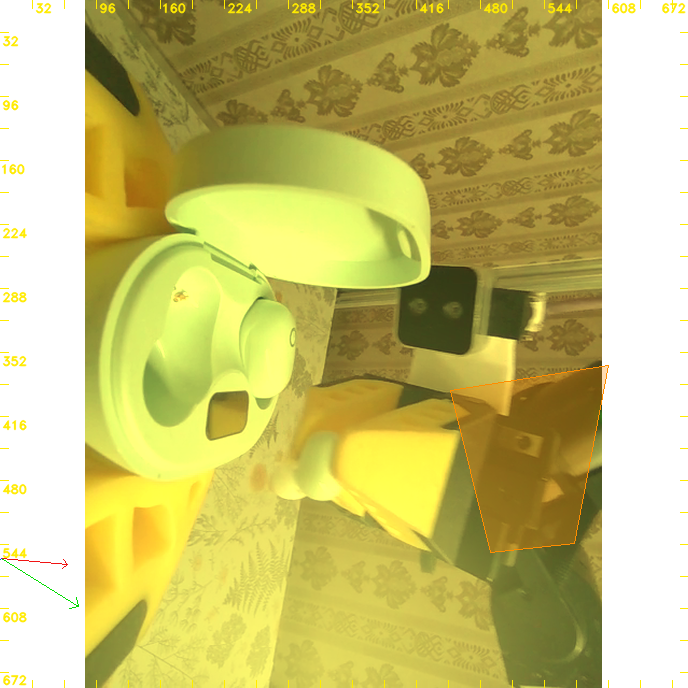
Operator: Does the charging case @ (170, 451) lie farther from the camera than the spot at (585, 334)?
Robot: no
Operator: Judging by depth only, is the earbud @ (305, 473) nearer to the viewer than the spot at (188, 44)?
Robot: yes
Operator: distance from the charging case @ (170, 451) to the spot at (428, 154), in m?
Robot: 0.604 m
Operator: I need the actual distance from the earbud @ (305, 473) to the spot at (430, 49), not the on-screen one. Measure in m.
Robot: 0.497 m
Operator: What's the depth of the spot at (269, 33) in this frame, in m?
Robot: 0.458 m
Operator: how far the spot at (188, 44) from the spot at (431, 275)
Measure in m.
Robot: 0.479 m
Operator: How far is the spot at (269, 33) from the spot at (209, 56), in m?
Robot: 0.083 m
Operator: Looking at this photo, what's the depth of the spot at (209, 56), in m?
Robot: 0.491 m
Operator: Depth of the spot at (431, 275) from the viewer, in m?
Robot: 0.197 m
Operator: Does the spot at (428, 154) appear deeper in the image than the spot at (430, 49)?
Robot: yes
